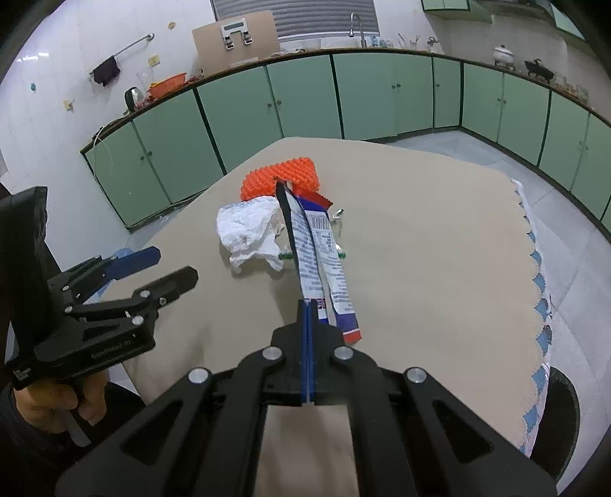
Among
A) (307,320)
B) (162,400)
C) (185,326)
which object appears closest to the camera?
(162,400)

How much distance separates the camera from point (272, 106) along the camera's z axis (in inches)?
48.23

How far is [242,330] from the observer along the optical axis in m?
0.20

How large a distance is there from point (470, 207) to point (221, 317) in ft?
1.09

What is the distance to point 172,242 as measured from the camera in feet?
1.06

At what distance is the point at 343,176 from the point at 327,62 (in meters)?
1.29

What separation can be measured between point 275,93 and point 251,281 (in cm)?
135.6

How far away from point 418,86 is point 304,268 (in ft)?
6.39

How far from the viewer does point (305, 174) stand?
31.5cm

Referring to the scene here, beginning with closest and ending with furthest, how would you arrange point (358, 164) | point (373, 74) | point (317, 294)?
1. point (317, 294)
2. point (358, 164)
3. point (373, 74)

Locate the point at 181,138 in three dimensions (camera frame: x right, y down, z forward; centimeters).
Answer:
(-76.0, -67.3, 114.6)

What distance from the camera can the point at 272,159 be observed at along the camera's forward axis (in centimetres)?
45.6

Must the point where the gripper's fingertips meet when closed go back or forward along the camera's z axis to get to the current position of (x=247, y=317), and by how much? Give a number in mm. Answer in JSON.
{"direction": "forward", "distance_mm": 81}

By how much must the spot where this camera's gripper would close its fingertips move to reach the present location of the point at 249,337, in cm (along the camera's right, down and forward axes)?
(-5.3, 4.1, 6.6)

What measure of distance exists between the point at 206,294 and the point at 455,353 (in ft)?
0.82

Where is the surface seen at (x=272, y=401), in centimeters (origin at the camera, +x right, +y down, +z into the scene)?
(-1.2, 5.1, 6.7)

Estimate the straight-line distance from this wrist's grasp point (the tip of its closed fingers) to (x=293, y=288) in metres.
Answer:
0.10

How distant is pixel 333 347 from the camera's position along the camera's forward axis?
90 millimetres

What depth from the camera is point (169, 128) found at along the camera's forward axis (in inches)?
42.29

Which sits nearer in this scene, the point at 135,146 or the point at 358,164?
the point at 358,164

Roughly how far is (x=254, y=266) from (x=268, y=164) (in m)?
0.26

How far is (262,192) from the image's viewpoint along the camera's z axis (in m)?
0.31

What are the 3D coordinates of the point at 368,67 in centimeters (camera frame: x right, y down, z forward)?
(40.3, -121.6, 117.2)

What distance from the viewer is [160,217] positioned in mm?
1434

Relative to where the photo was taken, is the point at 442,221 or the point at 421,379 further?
the point at 442,221

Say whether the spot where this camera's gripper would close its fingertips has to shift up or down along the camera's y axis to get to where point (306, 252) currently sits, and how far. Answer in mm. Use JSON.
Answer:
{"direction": "up", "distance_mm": 36}

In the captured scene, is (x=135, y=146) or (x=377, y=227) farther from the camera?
(x=135, y=146)
